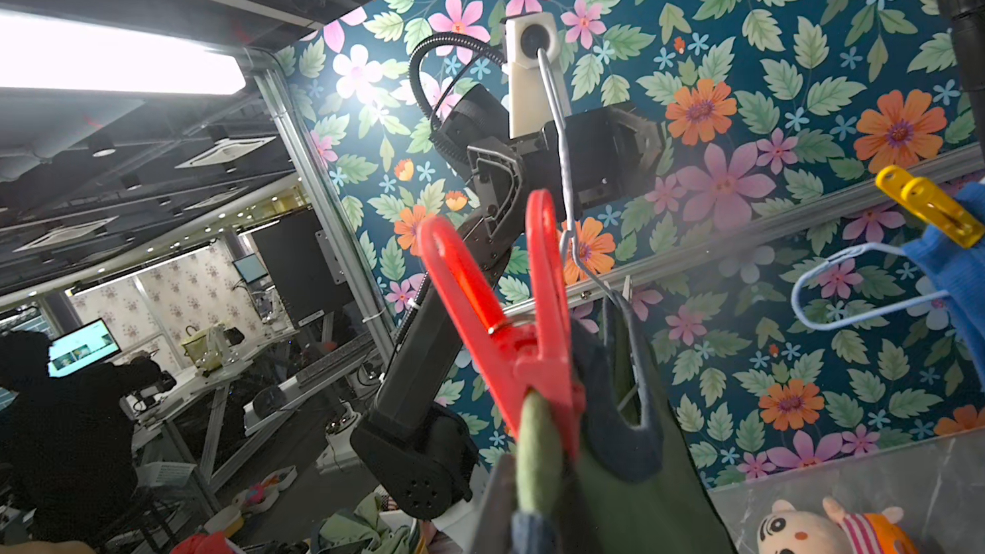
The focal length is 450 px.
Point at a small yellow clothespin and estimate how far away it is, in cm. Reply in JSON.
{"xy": [913, 192], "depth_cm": 21.4}
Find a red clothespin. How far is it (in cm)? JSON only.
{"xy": [507, 338], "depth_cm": 9.4}
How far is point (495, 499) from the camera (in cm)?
7.1
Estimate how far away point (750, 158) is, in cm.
68.4
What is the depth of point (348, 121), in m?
0.774
